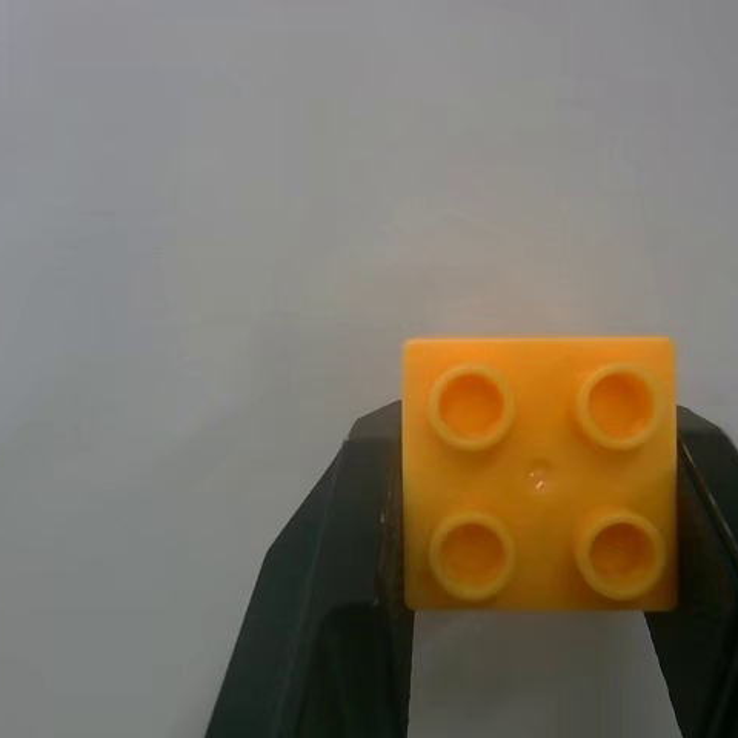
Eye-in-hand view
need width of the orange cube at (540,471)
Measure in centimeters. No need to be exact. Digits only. 3
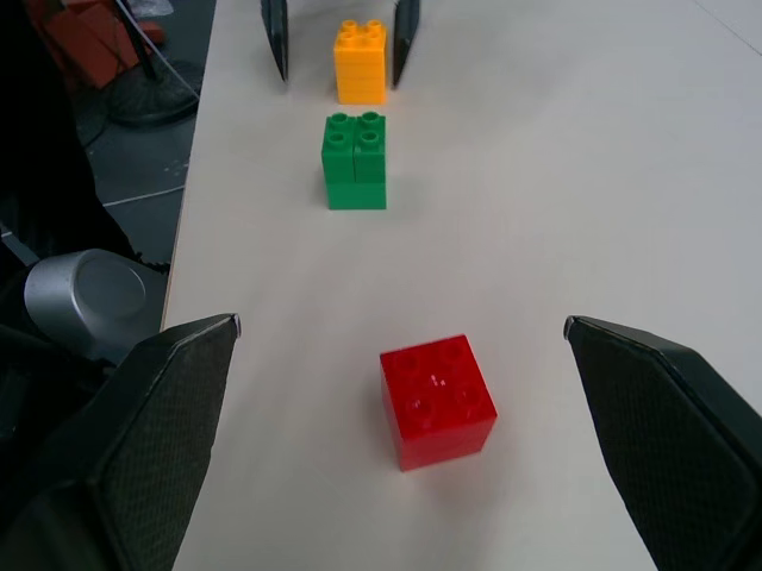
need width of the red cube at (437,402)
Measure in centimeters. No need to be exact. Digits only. 3
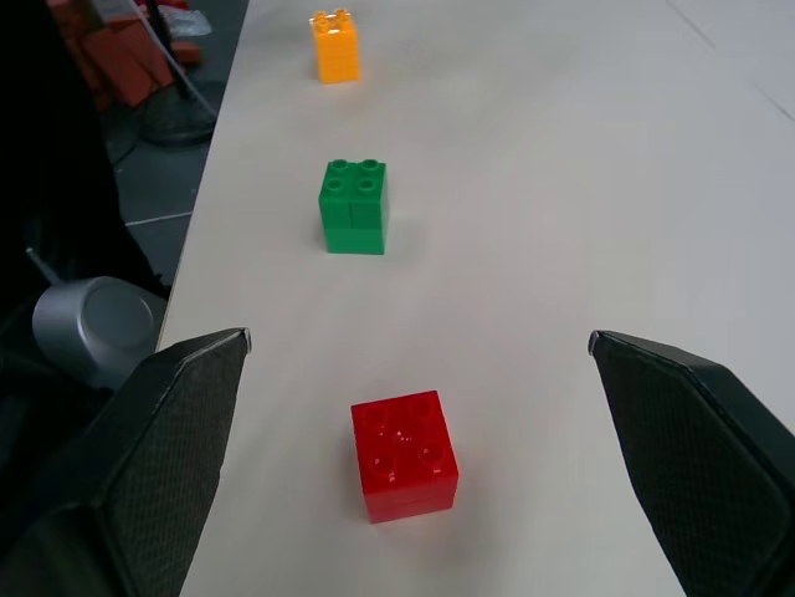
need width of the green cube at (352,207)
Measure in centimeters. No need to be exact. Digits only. 3
